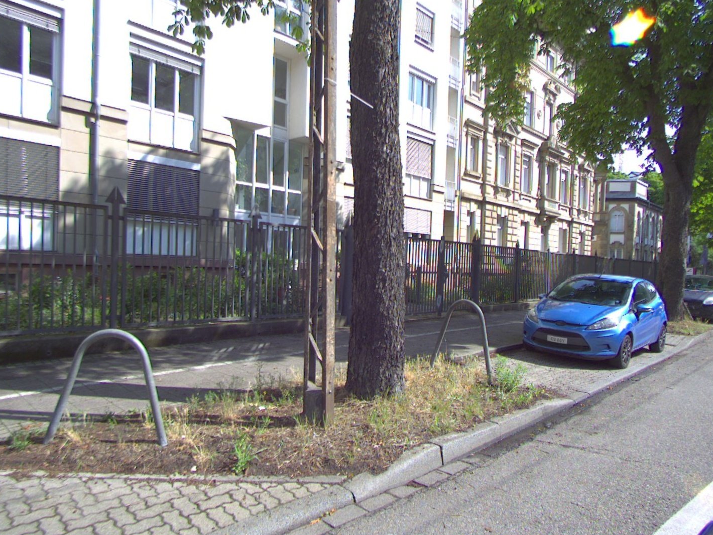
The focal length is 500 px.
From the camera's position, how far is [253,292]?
883 cm

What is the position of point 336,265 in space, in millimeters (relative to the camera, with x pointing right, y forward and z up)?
(-172, 4205, 17)

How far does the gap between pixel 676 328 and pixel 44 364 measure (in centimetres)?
1342

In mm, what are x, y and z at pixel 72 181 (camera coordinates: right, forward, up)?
(-6934, 11767, 2014)

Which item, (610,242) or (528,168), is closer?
(528,168)

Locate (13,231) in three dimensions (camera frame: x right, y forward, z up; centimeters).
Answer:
(-790, 1105, 79)

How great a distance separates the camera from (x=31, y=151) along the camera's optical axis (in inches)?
442

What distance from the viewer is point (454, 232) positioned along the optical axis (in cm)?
2467

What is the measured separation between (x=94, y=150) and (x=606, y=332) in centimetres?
1177

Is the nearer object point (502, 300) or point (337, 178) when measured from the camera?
point (337, 178)

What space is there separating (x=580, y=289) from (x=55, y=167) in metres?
12.2

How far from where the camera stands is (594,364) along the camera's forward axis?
8.43m

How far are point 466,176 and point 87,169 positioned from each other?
18.1 meters

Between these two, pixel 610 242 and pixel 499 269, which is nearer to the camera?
pixel 499 269

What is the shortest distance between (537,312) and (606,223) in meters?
33.7

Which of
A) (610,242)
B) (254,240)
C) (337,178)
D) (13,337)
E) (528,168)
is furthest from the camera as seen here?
(610,242)

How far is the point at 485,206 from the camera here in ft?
87.2

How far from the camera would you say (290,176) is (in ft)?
64.1

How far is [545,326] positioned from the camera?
8683 millimetres

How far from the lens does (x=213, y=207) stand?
1470 centimetres

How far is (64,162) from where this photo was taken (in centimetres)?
1165

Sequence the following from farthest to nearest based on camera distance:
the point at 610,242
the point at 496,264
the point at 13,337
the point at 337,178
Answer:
the point at 610,242 → the point at 496,264 → the point at 13,337 → the point at 337,178

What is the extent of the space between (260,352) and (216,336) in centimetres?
128
